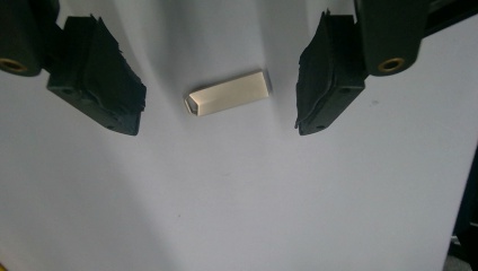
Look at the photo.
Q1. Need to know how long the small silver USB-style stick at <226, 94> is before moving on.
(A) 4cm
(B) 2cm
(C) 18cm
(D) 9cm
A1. A

